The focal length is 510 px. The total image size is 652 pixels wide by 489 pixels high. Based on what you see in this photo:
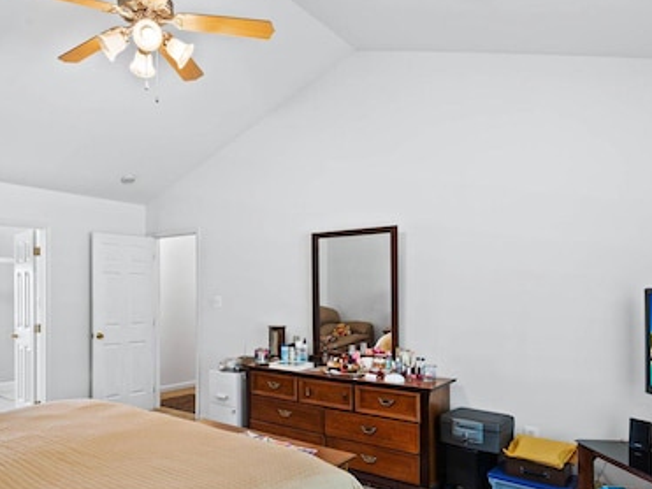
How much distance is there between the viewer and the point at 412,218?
4055mm

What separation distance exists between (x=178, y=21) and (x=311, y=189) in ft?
7.49

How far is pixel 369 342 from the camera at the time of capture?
13.3ft

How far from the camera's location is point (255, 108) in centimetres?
473

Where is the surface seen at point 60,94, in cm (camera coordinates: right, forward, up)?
(-195, 364, 109)

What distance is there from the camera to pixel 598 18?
293cm

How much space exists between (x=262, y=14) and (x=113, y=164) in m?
2.07

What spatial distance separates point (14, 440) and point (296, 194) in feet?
10.5

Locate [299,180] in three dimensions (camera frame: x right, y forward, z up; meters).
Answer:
(-0.26, 4.66, 0.56)

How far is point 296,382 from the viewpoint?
384 cm

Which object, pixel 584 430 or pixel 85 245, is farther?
pixel 85 245

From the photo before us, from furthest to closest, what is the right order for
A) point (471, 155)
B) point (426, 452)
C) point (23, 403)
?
point (23, 403) → point (471, 155) → point (426, 452)

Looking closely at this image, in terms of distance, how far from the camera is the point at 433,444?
3349mm

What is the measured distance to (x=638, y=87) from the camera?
11.2 ft

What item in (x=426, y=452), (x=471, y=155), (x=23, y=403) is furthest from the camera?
(x=23, y=403)

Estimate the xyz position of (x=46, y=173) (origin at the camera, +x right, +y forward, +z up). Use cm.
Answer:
(-256, 448, 65)

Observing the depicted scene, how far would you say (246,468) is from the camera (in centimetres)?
164

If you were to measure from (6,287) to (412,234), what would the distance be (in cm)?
532

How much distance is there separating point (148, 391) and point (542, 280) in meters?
4.14

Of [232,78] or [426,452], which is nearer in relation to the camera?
[426,452]

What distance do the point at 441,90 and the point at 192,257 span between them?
429 centimetres

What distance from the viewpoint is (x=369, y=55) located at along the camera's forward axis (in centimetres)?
437

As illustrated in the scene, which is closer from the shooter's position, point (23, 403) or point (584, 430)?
point (584, 430)
